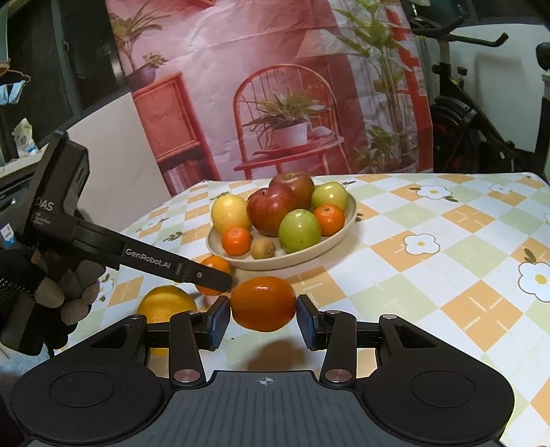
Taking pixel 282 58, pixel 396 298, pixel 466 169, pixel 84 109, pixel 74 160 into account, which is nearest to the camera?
pixel 74 160

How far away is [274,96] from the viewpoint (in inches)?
33.49

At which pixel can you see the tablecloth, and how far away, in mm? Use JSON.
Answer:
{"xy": [447, 254], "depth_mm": 200}

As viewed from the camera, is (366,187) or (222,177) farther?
(222,177)

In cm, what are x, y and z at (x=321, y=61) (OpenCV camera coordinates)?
(22.4, -69.7, 80.0)

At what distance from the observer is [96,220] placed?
4.064 feet

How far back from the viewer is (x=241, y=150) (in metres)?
0.93

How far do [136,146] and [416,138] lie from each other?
1364 mm

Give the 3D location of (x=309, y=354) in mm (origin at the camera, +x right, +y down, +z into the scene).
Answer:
(33, 81, 168)

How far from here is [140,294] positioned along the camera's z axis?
0.30 metres

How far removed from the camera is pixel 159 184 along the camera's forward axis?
1.23 meters

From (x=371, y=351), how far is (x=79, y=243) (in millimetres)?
202

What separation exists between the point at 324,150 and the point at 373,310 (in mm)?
909

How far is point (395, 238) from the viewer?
0.828 ft

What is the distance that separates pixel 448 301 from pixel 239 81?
932mm

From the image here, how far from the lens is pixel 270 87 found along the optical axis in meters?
0.83

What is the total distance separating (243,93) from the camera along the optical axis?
82.9 cm
